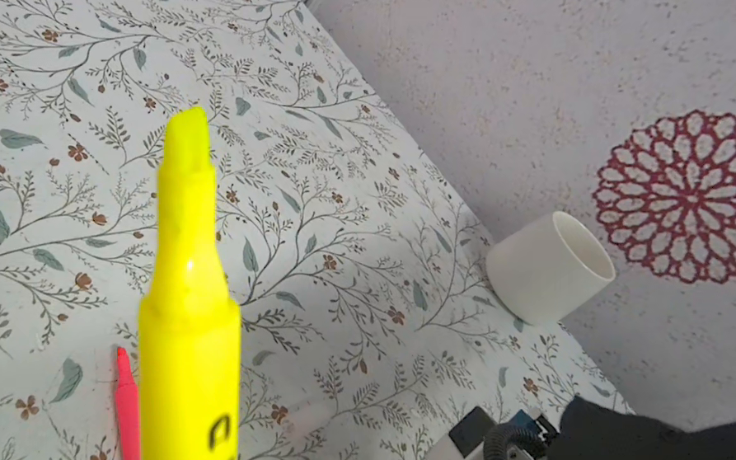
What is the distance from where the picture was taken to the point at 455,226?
0.720 metres

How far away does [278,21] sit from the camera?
0.746 m

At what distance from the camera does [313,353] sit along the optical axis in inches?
17.46

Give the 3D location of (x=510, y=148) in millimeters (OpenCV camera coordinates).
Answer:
(169, -100, 801)

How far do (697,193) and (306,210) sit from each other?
16.80 inches

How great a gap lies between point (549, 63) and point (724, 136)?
0.589 feet

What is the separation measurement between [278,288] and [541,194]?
1.455 ft

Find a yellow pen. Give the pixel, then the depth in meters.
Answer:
(190, 331), 0.071 meters

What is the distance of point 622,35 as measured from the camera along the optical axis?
0.720 metres

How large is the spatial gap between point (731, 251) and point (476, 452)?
1.623 ft

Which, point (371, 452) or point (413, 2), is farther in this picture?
point (413, 2)

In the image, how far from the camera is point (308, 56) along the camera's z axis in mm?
741

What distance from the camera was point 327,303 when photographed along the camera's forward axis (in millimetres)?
486

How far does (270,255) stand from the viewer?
47.3 centimetres

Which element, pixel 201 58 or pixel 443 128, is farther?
pixel 443 128

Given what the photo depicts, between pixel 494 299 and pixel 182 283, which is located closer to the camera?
pixel 182 283

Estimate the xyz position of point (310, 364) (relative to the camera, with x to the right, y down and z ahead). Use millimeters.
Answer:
(-47, 96, 434)

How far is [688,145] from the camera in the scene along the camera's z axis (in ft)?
2.339
